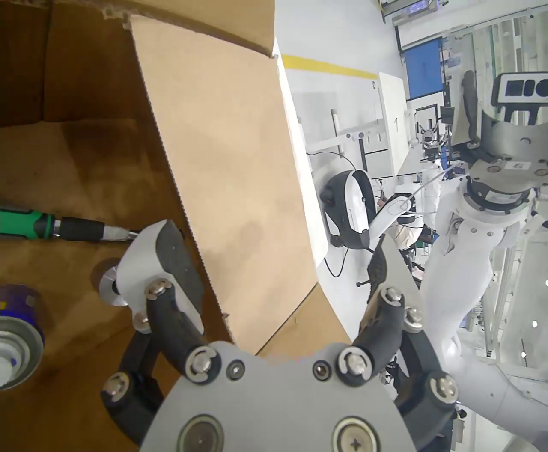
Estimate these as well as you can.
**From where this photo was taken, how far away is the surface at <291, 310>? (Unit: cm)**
19.3 centimetres

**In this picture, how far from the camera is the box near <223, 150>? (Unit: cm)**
13.3 centimetres

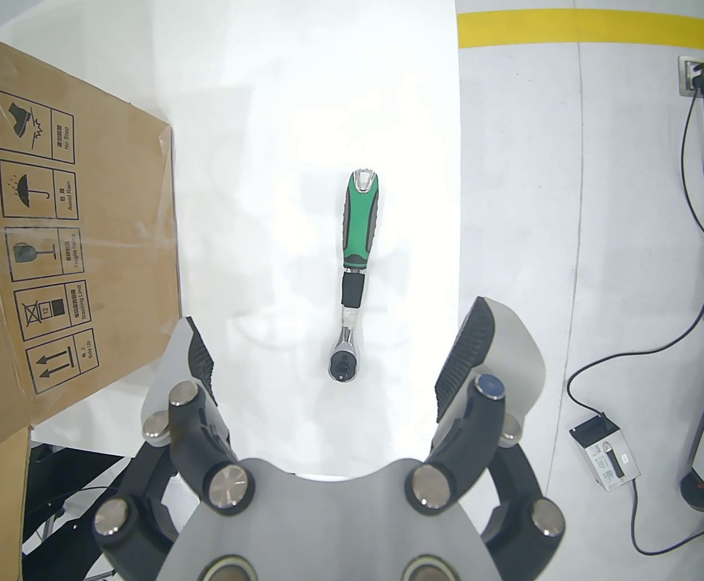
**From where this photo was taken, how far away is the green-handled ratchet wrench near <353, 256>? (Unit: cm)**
24.7 centimetres

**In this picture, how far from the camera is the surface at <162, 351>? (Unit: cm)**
27.3 centimetres

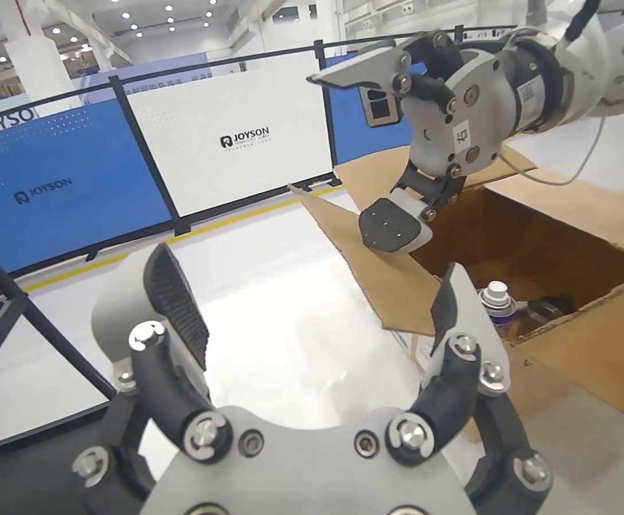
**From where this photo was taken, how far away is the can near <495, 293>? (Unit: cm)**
28.3 centimetres

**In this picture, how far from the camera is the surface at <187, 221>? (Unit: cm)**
237.0 centimetres

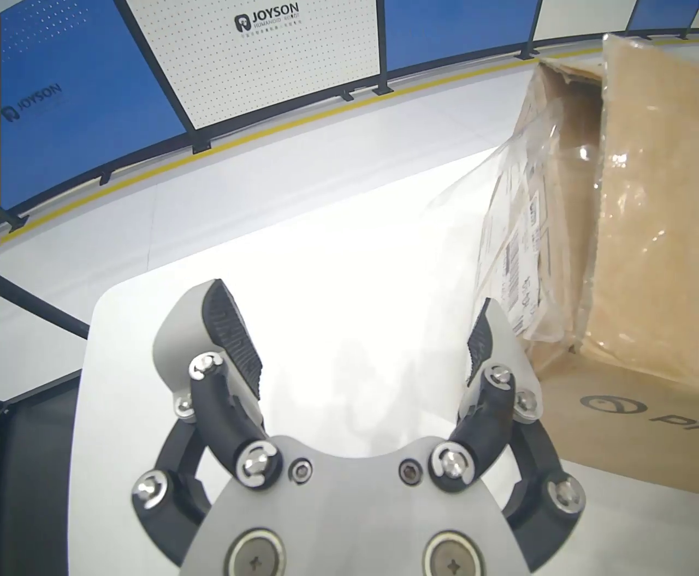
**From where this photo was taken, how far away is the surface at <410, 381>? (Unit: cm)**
22.6 centimetres

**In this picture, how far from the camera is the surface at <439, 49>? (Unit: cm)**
200.5 centimetres

